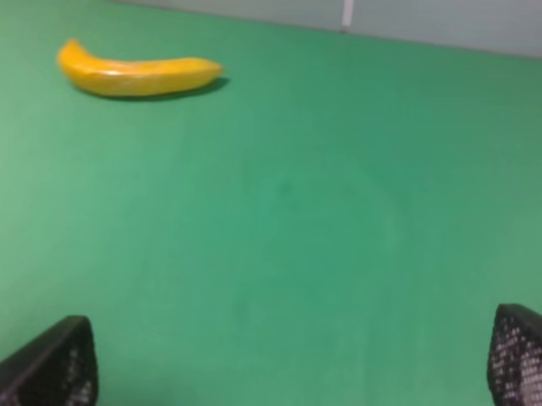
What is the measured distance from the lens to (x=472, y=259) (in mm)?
441

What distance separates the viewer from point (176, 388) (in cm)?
36.4

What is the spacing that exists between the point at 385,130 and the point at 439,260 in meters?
0.168

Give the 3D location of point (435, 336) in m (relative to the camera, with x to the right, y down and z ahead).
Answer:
(0.123, 0.100, 0.393)

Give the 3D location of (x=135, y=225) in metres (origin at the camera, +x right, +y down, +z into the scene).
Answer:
(-0.121, 0.019, 0.459)

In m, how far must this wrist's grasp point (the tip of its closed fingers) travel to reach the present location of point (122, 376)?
0.289

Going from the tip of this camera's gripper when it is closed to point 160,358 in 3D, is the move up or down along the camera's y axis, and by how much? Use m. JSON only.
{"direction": "down", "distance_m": 0.083}

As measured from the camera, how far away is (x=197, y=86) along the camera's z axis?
576 millimetres

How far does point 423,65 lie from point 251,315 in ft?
1.285

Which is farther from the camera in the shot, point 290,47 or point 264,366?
point 290,47

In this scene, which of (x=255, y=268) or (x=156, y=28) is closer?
(x=255, y=268)

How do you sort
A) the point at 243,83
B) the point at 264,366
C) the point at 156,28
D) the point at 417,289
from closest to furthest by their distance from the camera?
1. the point at 264,366
2. the point at 417,289
3. the point at 243,83
4. the point at 156,28

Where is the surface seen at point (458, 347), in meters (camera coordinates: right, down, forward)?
(0.138, 0.107, 0.387)

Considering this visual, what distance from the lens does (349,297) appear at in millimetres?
413

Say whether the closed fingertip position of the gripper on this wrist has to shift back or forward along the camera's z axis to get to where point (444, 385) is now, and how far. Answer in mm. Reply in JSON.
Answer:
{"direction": "forward", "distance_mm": 248}

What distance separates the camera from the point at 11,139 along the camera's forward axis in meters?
0.529

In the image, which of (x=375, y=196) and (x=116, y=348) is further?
(x=375, y=196)

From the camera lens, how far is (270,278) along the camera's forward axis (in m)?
0.423

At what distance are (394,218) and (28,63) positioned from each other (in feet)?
1.508

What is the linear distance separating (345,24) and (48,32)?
0.377 metres

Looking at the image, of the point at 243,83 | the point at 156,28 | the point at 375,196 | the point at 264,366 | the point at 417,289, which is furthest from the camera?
the point at 156,28

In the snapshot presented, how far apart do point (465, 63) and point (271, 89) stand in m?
0.241

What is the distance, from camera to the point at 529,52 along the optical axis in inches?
25.15

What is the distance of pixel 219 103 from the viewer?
572 mm

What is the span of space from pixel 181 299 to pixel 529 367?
326 millimetres

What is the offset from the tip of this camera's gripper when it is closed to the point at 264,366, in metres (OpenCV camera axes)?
(-0.008, 0.088, 0.255)

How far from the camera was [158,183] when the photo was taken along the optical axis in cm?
49.2
